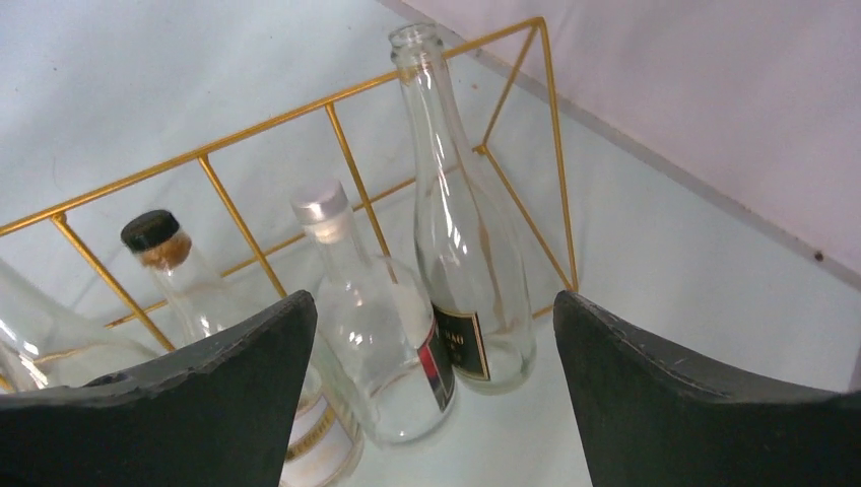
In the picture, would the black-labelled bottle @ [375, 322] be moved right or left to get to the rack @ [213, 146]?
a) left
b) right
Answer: a) left
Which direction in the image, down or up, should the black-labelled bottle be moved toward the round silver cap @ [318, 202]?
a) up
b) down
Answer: a) up
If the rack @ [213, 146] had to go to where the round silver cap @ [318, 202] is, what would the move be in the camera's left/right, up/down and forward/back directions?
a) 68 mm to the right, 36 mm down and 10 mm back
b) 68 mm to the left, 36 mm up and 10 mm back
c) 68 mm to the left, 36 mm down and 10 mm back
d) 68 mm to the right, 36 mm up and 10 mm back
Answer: a) 68 mm to the right, 36 mm down and 10 mm back
